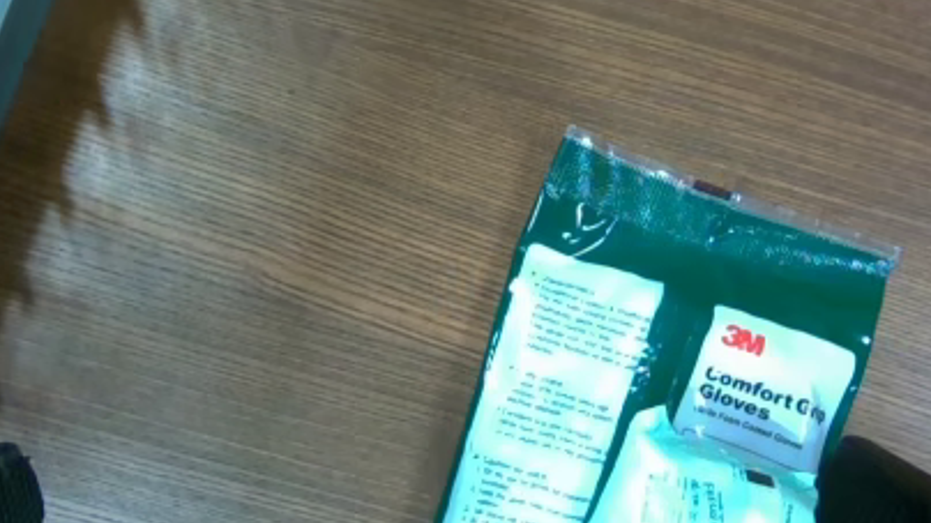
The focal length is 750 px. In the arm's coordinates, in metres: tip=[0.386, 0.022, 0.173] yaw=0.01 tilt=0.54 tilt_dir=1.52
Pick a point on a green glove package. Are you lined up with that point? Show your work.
Green glove package: at (676, 355)
Where the gripper would land: (409, 352)
Gap right in the picture ≈ 0.096 m
Gap up in the picture ≈ 0.001 m
Picture right, in the arm's axes = (cos(yaw), sin(yaw)) = (cos(0.01), sin(0.01)) = (1.000, 0.010)
Picture up, in the arm's axes = (-sin(yaw), cos(yaw)) = (-0.010, 1.000)
Move = gap right × picture right + gap up × picture up = 0.096 × (1.000, 0.010) + 0.001 × (-0.010, 1.000) = (0.096, 0.002) m
New position = tip + move = (0.386, 0.022) + (0.096, 0.002) = (0.482, 0.024) m
Distance to move = √(0.096² + 0.002²) = 0.096 m
Lined up (within 0.02 m)? 0.096 ≥ 0.02, so no
